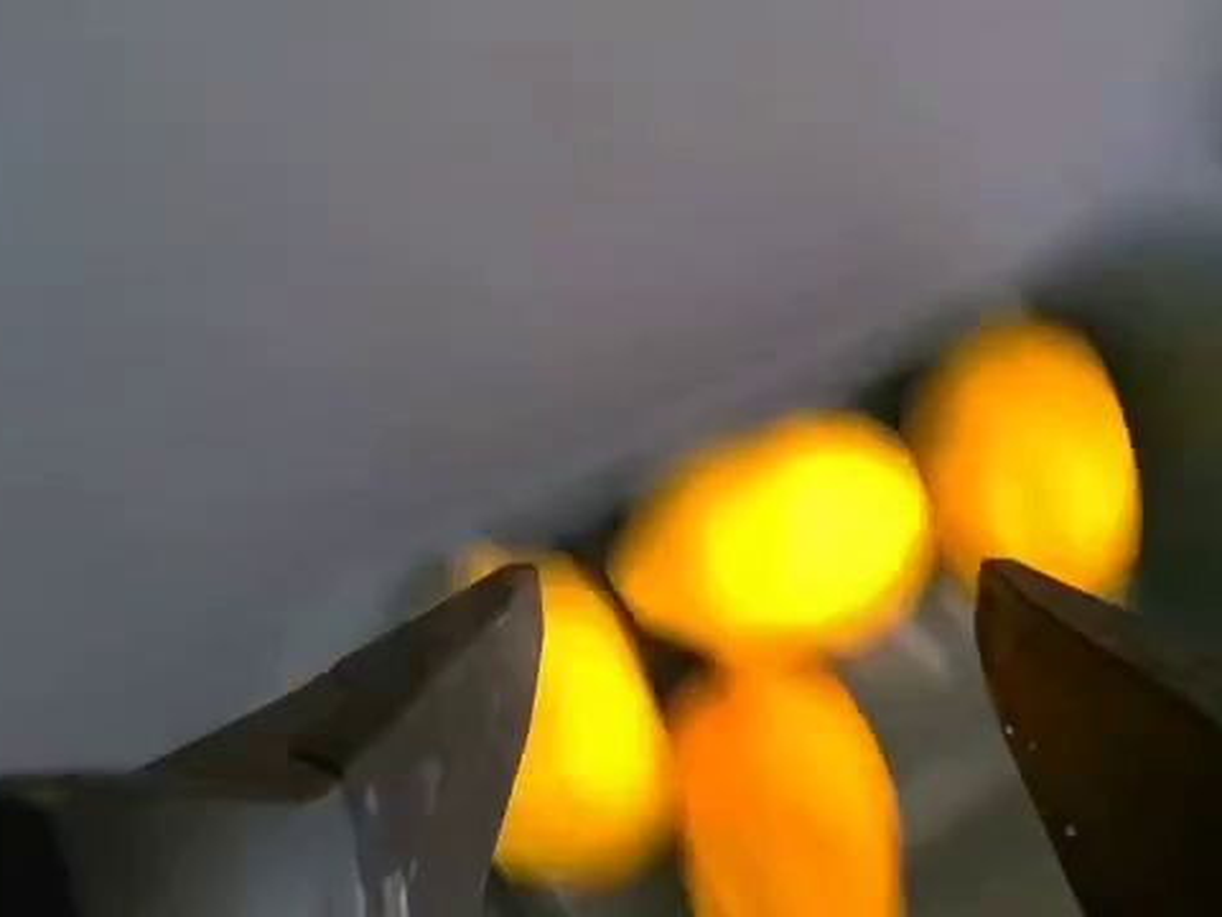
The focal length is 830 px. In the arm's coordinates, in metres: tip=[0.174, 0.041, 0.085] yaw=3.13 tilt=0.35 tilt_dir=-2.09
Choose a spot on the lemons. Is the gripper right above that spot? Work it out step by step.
Lemons: at (770, 533)
Where the gripper would land: (695, 533)
Offset right in the image ≈ 0.015 m
Offset up in the image ≈ 0.000 m
Image right, in the arm's axes = (cos(yaw), sin(yaw)) = (cos(3.13), sin(3.13)) = (-1.000, 0.012)
Image up, in the arm's axes = (-sin(yaw), cos(yaw)) = (-0.012, -1.000)
Move = offset right · image right + offset up · image up = 0.015 · (-1.000, 0.012) + 0.000 · (-0.012, -1.000) = (-0.015, 0.000) m
Target = tip + move = (0.174, 0.041) + (-0.015, 0.000) = (0.159, 0.041) m
Distance to move = √((-0.015)² + 0.000²) = 0.015 m
Lined up (within 0.02 m)? 0.015 < 0.02, so yes
